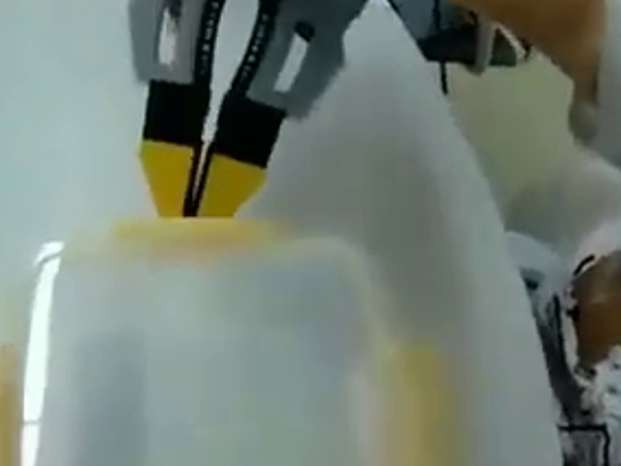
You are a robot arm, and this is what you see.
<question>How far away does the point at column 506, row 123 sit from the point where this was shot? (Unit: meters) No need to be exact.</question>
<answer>Around 1.27 m.</answer>
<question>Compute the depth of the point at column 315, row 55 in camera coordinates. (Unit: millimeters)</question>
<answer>Around 155 mm.</answer>
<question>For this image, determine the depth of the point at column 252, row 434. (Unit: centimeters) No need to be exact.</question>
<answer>Around 20 cm.</answer>
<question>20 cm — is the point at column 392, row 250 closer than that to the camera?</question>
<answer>Nope.</answer>
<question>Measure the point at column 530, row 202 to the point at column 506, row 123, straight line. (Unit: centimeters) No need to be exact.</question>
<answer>Around 41 cm.</answer>
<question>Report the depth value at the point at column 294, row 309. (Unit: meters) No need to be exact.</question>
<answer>Around 0.24 m.</answer>
